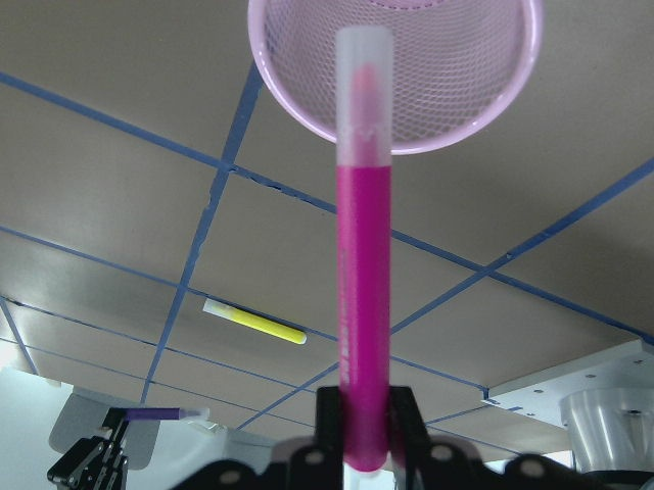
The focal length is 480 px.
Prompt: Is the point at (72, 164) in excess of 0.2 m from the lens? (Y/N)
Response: Y

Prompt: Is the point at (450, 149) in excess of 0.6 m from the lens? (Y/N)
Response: N

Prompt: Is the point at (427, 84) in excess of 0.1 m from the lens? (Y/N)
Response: Y

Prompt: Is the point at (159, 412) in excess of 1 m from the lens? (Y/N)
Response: N

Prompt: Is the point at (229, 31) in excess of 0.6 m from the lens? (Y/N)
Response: N

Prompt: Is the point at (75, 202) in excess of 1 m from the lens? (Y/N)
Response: N

